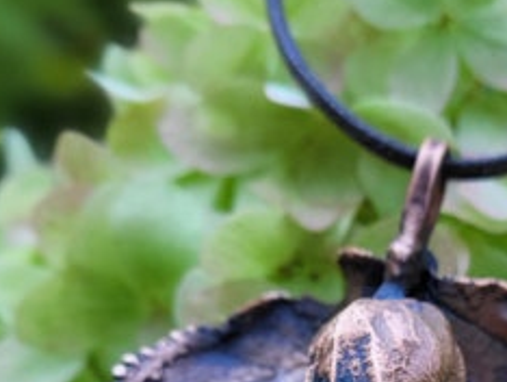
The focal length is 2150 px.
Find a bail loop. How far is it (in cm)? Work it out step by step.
Location: (417, 218)
Edge pixels: (399, 287), (438, 142)
Apparent size = sqrt((438 - 399)^2 + (287 - 142)^2) = 150 px
Actual size ≈ 1.5 cm
Distance = focal length * actual size / apparent size = 2150 * 1.5 / 150 = 21.5 cm
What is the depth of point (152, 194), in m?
0.224
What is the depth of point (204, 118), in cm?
22.6
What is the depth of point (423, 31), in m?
0.226
